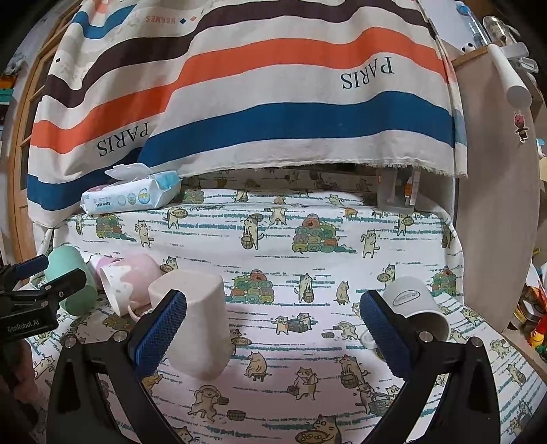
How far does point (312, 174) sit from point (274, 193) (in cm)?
11.4

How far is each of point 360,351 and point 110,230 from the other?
0.47 m

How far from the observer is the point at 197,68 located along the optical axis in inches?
11.32

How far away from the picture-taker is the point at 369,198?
1.354 ft

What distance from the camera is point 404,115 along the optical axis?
229 mm

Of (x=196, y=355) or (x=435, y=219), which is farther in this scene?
(x=435, y=219)

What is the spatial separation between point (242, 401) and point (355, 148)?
0.40 meters

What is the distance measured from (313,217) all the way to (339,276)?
11.6 cm

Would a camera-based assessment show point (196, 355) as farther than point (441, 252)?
No

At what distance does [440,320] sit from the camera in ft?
0.56

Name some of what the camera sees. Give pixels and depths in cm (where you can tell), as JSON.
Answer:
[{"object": "beige square cup", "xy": [195, 321], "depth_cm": 15.8}, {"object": "white mug", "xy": [414, 304], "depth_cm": 18.2}, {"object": "board", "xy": [496, 205]}]

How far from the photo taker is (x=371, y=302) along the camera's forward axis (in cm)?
9.4

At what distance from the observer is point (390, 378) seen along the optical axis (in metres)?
0.16

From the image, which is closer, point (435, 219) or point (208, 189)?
point (435, 219)

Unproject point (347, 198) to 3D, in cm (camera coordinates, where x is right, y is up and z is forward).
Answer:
(15.2, 6.6, 41.1)

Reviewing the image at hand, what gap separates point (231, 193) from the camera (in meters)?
0.41

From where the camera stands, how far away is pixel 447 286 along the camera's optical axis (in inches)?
12.47

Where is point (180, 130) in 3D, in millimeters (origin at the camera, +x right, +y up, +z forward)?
(-180, 192, 343)
